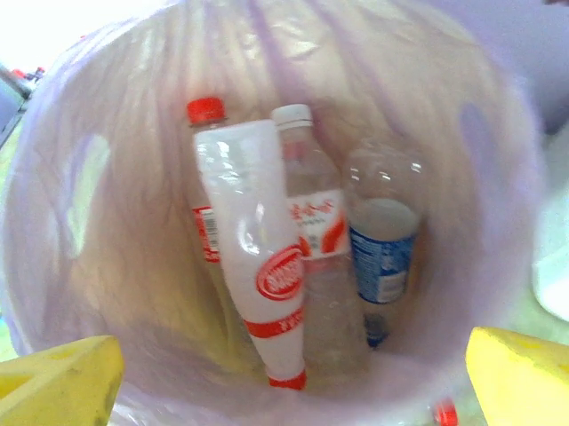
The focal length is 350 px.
If the arm must stay on the far side of the blue-labelled bottle @ (382, 253) from the red-capped white bottle @ (262, 266), which side of the blue-labelled bottle @ (382, 253) should it be on, left or right?
Answer: Right.
If the blue-labelled bottle @ (382, 253) and the red-capped white bottle @ (262, 266) traded places in a tray, with the red-capped white bottle @ (262, 266) moving to where the blue-labelled bottle @ (382, 253) is, which way in the image would the red-capped white bottle @ (262, 266) move, right or left?
Answer: Right.
